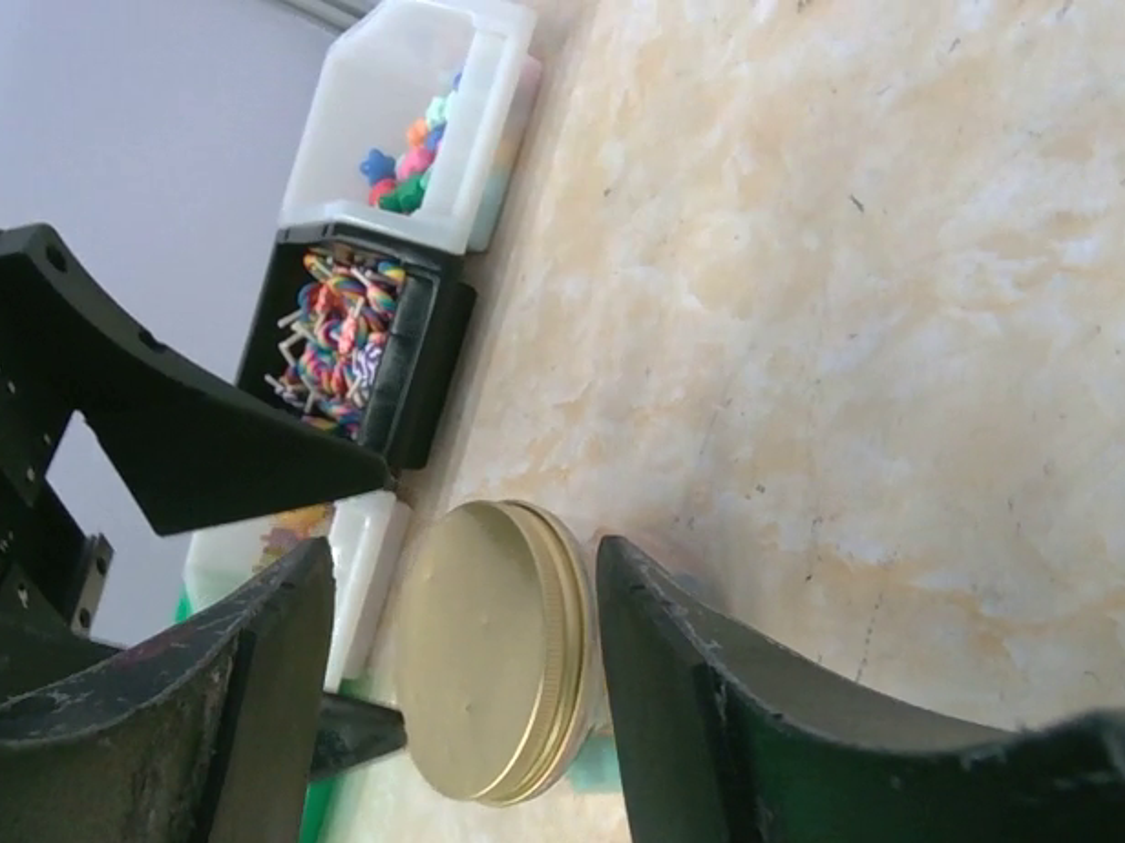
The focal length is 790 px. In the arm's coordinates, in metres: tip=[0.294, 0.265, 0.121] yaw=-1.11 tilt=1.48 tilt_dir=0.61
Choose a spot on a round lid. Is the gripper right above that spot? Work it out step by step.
Round lid: at (483, 619)
Going straight down, the gripper lands at: (832, 639)
Error right in the picture ~ -0.058 m
Error up in the picture ~ 0.010 m
Picture right, in the arm's axes = (cos(yaw), sin(yaw)) = (cos(-1.11), sin(-1.11)) = (0.445, -0.896)
Picture up, in the arm's axes = (-sin(yaw), cos(yaw)) = (0.896, 0.445)
Move = error right * picture right + error up * picture up = -0.058 * (0.445, -0.896) + 0.010 * (0.896, 0.445) = (-0.017, 0.056) m
New position = tip + move = (0.294, 0.265) + (-0.017, 0.056) = (0.277, 0.321) m
Length of the move = sqrt((-0.017)**2 + 0.056**2) = 0.059 m
Lined up (within 0.02 m)? 0.059 >= 0.02, so no
